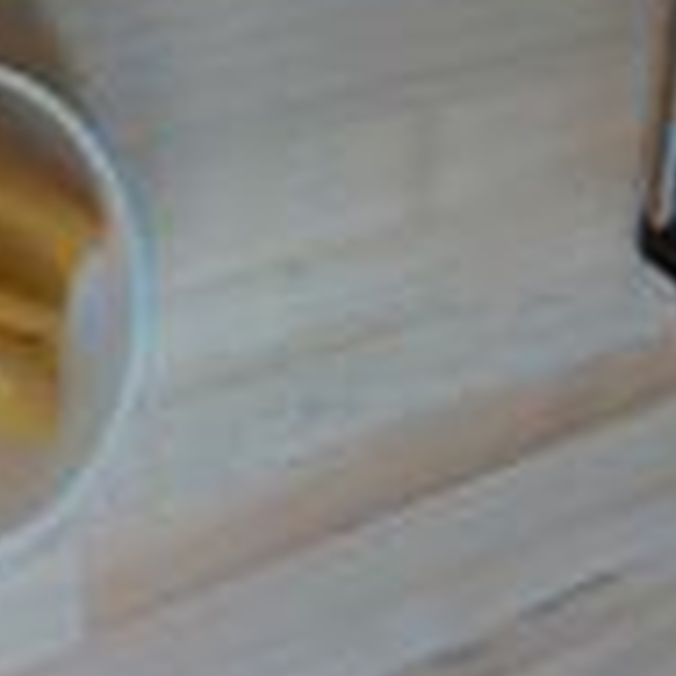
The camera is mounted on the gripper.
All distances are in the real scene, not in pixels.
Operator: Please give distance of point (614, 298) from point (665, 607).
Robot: ~0.178 m
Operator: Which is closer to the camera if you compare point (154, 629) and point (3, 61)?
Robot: Point (3, 61)
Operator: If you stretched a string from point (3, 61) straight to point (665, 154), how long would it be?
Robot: ~0.287 m
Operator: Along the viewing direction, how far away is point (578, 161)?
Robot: ~0.406 m
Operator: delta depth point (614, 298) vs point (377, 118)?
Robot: ~0.087 m
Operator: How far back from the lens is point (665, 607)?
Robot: ~0.543 m
